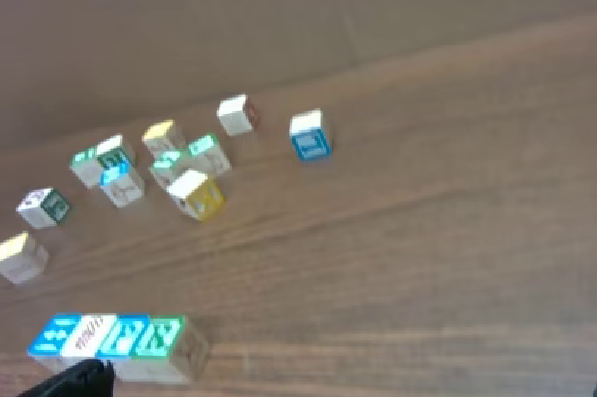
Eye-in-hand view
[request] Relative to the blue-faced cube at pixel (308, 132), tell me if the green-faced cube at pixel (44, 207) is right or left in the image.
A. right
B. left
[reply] B. left
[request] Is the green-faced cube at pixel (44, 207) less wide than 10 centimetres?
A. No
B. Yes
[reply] B. Yes
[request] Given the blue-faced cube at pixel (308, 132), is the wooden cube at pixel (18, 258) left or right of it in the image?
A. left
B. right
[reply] A. left
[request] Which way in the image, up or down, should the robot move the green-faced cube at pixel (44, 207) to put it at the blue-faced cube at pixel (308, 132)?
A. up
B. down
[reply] A. up
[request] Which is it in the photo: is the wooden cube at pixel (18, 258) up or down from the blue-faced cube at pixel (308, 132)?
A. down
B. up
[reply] A. down
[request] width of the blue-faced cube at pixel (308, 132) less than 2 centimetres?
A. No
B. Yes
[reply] A. No
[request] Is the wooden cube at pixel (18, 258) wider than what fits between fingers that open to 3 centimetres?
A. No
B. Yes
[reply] B. Yes
